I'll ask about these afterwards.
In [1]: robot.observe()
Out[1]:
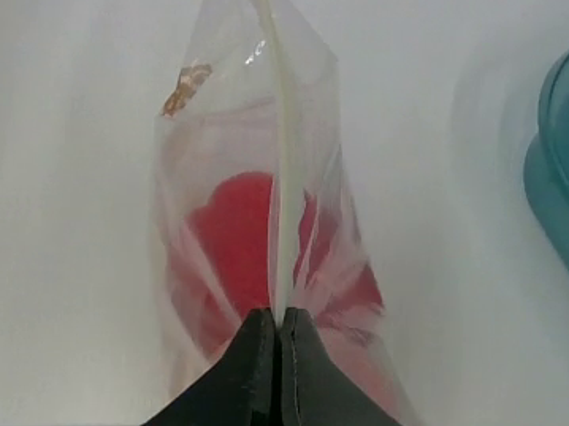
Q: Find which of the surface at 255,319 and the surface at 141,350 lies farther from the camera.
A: The surface at 141,350.
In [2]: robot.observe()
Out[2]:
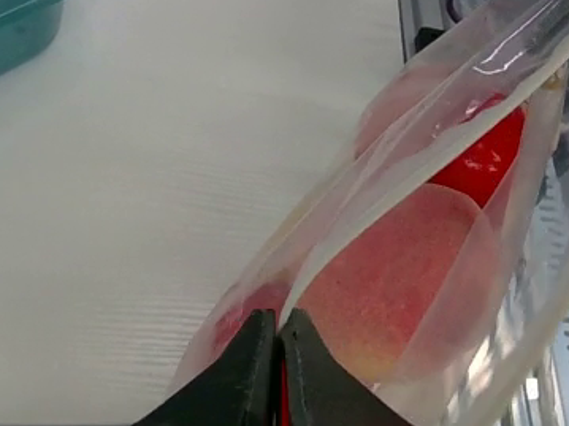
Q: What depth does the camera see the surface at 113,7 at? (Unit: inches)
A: 19.6 in.
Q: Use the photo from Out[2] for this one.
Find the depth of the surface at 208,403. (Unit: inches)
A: 3.5 in.
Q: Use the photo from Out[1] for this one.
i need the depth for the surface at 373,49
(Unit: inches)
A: 17.4 in.
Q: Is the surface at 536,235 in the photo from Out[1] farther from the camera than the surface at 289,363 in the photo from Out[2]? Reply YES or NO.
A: YES.
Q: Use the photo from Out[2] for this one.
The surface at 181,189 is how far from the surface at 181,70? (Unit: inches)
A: 4.2 in.
